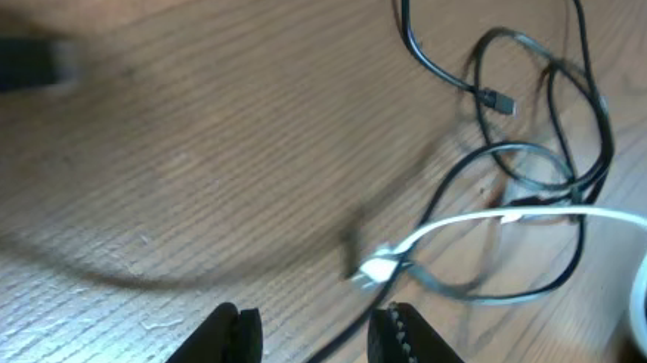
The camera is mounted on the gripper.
**Depth of the spot at pixel (368, 312) from the viewer? (Unit: inches)**
9.3

**Compute the depth of the spot at pixel (67, 191) in camera coordinates. (Unit: inches)**
6.2

**Estimate the camera's range to the spot at pixel (265, 108). (Unit: inches)**
8.0

**For this image, is the camera closer to the spot at pixel (640, 177) or not, when compared with the spot at pixel (312, 129)?**
nope

**Does the spot at pixel (504, 127) appear deeper in the image than the spot at pixel (341, 102)?**
yep

